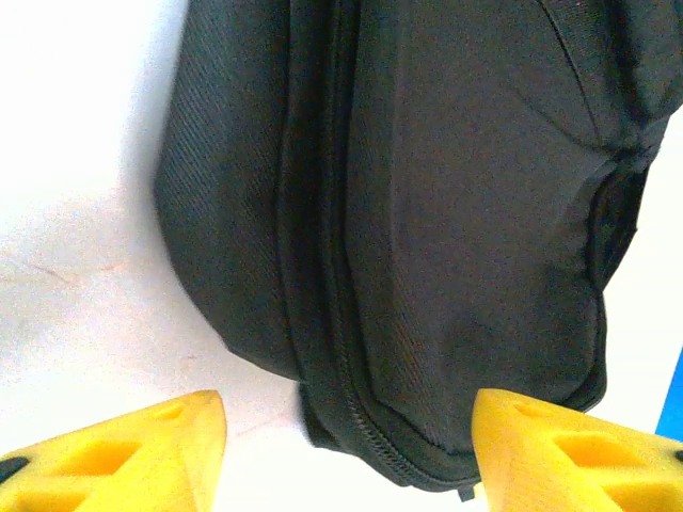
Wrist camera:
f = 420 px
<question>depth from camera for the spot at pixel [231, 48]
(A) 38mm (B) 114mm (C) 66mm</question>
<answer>B</answer>
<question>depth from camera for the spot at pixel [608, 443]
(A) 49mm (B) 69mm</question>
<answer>B</answer>
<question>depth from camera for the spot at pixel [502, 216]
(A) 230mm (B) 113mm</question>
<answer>A</answer>
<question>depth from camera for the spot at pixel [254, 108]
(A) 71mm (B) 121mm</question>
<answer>B</answer>
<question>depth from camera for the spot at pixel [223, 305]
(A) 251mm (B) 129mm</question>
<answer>B</answer>
